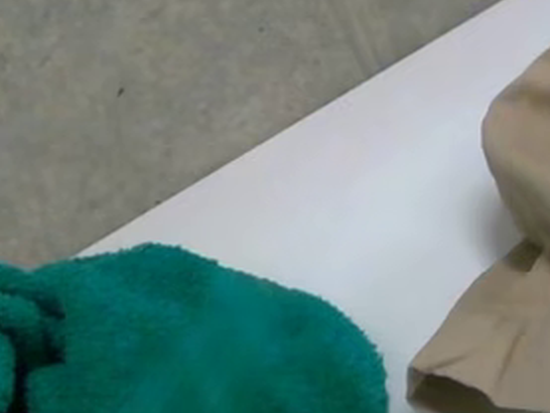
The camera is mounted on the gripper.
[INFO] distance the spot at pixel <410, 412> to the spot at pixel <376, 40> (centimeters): 45.8
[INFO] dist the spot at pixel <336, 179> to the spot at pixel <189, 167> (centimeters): 18.5
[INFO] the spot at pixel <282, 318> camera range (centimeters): 32.0
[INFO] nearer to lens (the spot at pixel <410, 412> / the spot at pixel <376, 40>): spot at pixel <410, 412>
